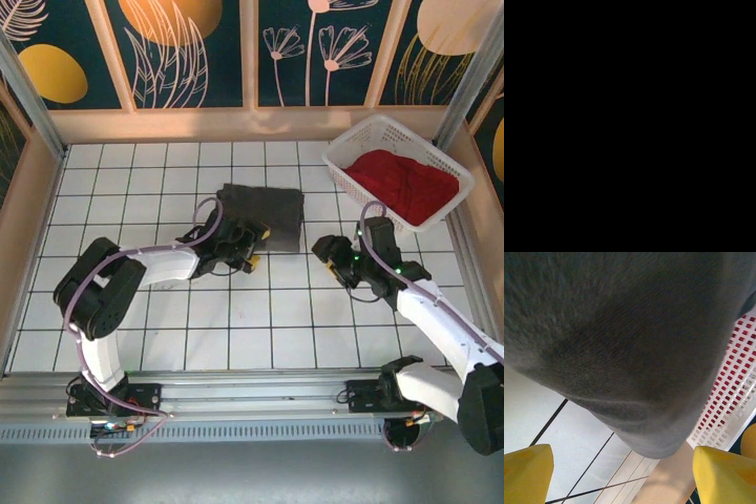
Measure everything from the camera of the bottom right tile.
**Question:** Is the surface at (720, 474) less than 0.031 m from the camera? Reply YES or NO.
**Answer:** NO

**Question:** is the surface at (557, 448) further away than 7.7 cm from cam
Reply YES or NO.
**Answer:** YES

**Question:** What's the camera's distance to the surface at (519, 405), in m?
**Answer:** I'd estimate 0.104 m.

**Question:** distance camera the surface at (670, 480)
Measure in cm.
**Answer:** The camera is 60.7 cm from the surface at (670, 480).

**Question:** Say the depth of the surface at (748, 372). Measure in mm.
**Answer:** Somewhere near 322 mm.

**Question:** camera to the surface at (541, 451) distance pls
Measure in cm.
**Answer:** 8.1 cm from the camera.

